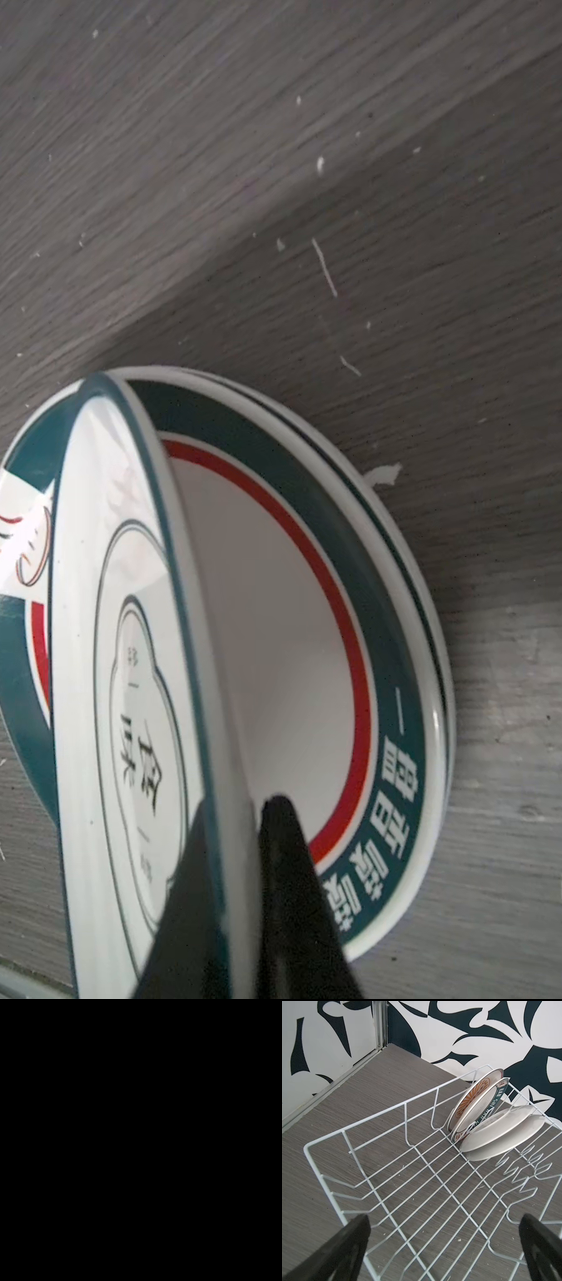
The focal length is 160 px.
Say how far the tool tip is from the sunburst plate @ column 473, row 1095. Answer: about 26.3 cm
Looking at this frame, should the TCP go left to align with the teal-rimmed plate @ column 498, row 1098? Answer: no
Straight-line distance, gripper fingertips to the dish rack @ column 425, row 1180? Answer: about 25.3 cm
